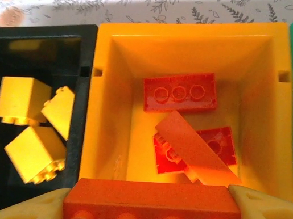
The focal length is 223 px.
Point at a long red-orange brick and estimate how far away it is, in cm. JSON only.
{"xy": [146, 205], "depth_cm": 7.1}
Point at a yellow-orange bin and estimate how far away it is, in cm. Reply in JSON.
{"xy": [111, 121], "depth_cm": 15.4}
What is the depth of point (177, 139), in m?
0.15
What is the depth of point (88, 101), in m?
0.14
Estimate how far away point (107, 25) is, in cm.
14.7
